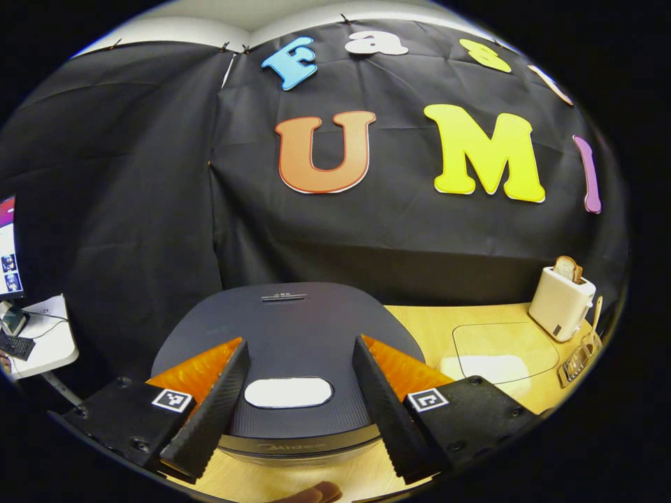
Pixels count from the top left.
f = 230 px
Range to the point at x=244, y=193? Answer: approx. 622 mm
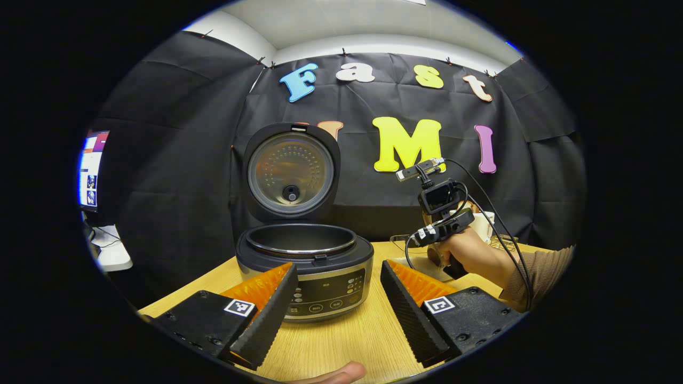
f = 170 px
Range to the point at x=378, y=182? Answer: approx. 690 mm
